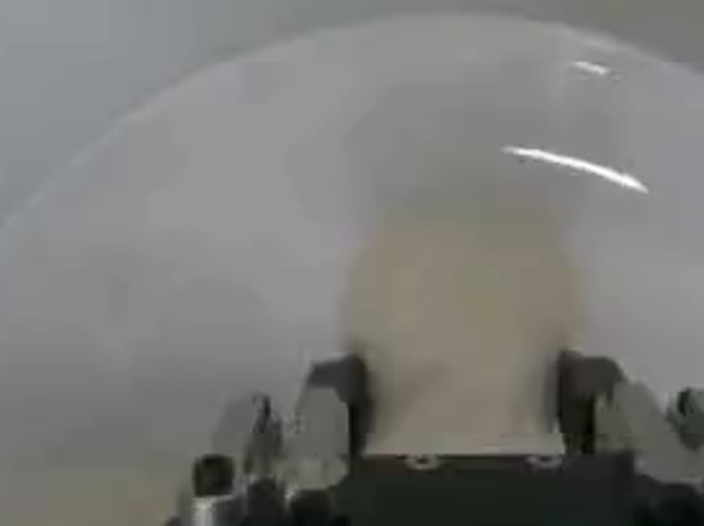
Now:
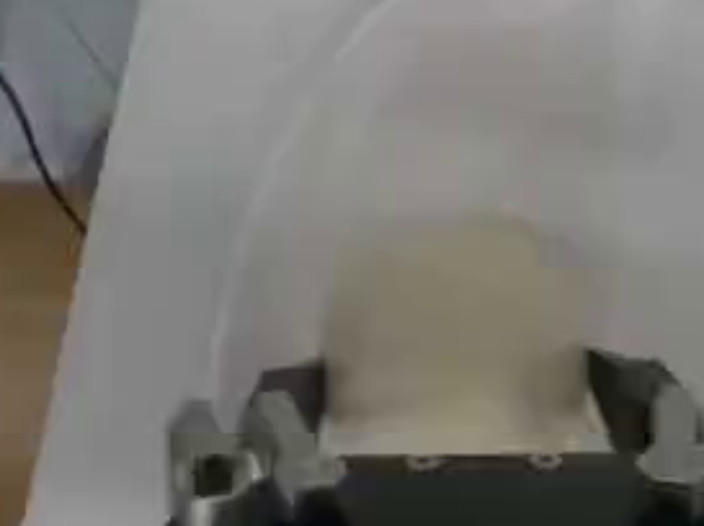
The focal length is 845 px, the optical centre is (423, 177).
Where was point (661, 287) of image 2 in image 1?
hidden
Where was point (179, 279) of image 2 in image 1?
out of view
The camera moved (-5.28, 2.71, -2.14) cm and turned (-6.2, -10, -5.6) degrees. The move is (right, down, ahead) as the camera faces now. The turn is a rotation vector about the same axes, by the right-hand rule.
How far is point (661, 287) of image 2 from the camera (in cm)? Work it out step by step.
Same point in image 1: hidden, so can't triangulate
Depth by eye ≈ 24.9 cm
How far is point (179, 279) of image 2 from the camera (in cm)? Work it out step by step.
Same point in image 1: out of view, so can't triangulate
Depth by eye ≈ 25.0 cm
